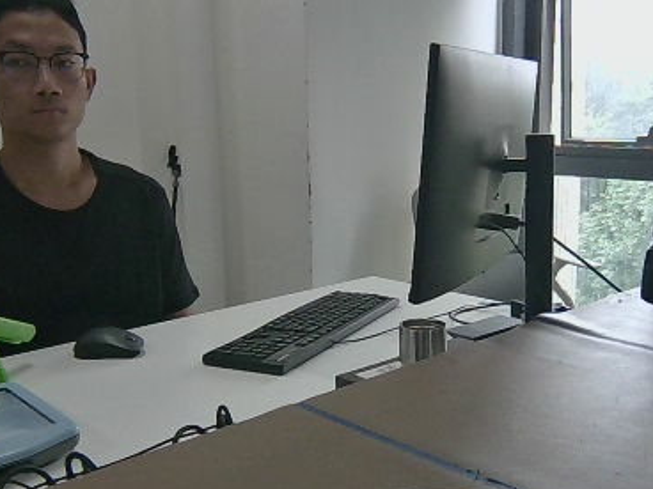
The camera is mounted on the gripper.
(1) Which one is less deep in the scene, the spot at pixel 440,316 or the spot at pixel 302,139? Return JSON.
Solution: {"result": "spot at pixel 440,316"}
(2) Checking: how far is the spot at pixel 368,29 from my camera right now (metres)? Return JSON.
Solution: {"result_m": 2.56}
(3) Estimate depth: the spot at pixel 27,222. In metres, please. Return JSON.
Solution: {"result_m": 1.39}
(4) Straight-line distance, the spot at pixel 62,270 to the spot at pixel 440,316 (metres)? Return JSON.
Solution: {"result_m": 0.65}
